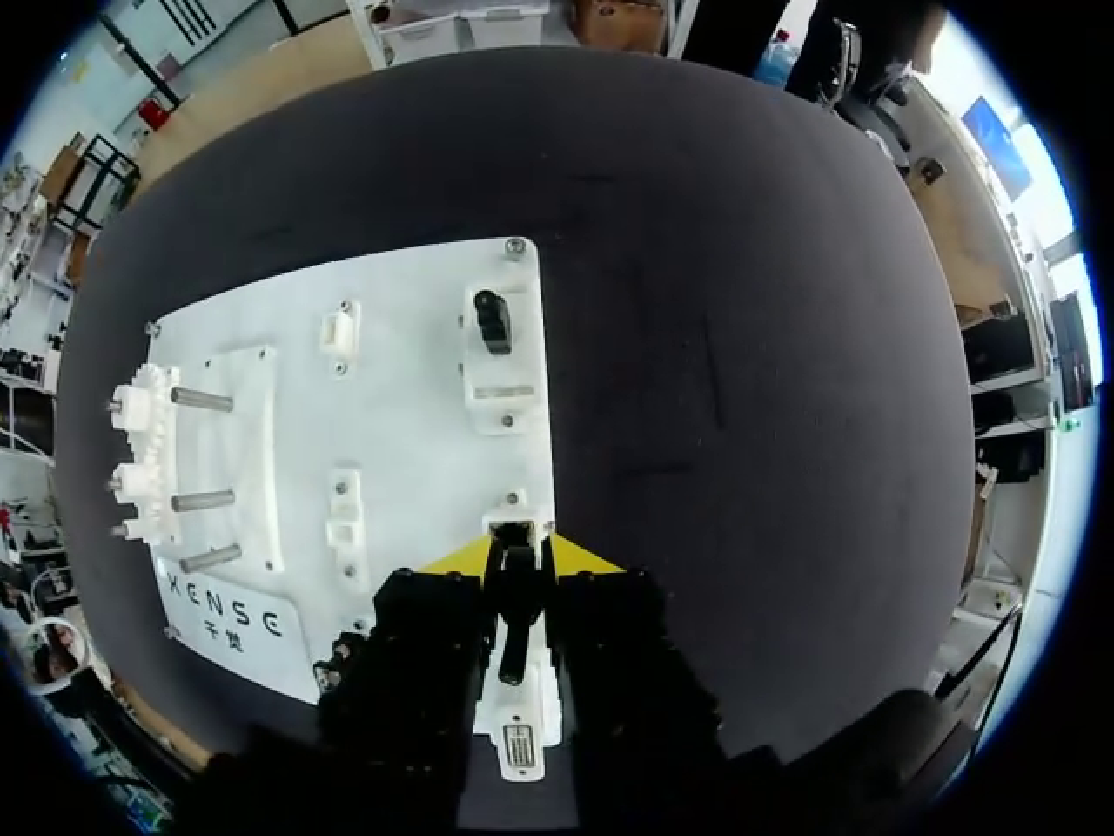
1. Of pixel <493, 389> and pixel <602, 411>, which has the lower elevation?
pixel <602, 411>
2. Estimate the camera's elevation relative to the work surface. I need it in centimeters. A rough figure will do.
16
